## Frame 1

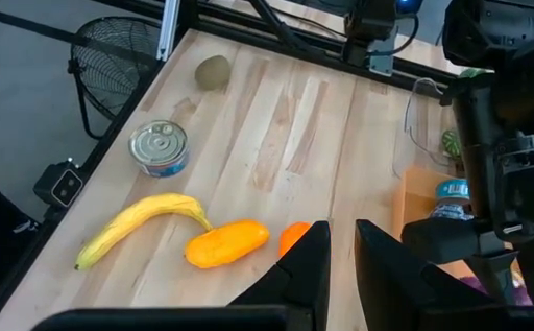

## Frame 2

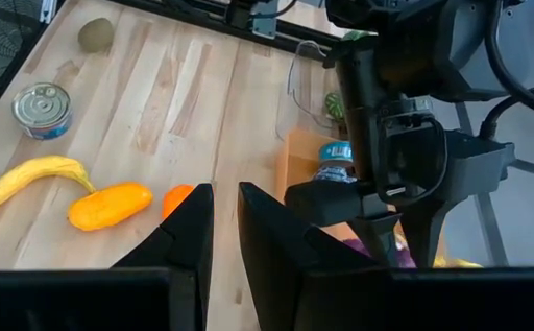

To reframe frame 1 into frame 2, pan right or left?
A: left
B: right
B
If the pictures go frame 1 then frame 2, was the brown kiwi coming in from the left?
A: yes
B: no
B
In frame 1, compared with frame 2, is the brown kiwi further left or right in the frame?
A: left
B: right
B
